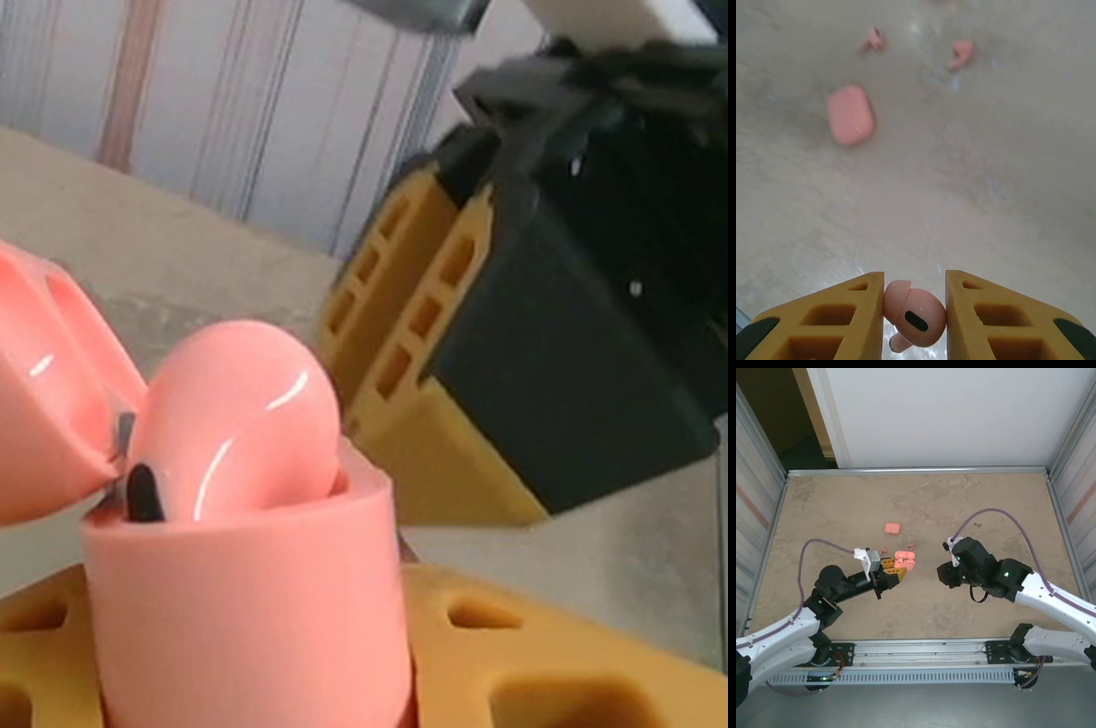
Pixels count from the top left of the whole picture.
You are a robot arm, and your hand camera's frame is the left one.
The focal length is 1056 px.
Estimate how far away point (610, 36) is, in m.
0.194
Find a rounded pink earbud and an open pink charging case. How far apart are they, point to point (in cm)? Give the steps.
Rounded pink earbud: pixel (238, 402), depth ≈ 7.1 cm
Open pink charging case: pixel (251, 645), depth ≈ 6.1 cm
Gap across the image ≈ 1.2 cm
Depth gap = 7.1 - 6.1 = 1.0 cm
Total distance = √(gap across the image² + depth gap²) = √(1.2² + 1.0²) = 1.6 cm
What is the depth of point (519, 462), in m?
0.182
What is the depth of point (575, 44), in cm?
20.3
